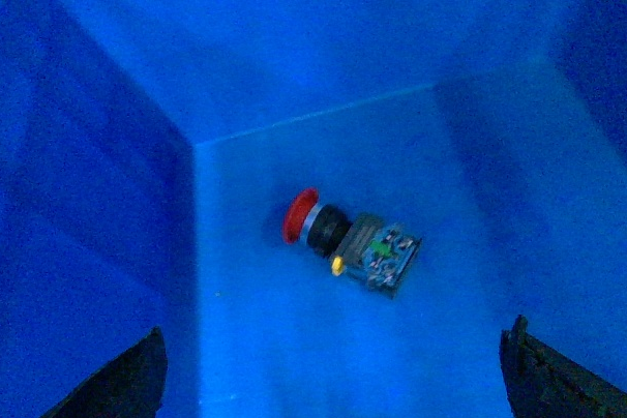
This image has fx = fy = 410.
Question: Tell me the distance from the camera to the red button at <348, 241>. (in centimeters) Return JSON.
Answer: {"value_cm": 25.7}

Question: What is the lateral distance, with direction, from the gripper tips to the red button at <348, 241>? (in centimeters) Return JSON. Use signs: + is right.
Answer: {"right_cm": 2.4}

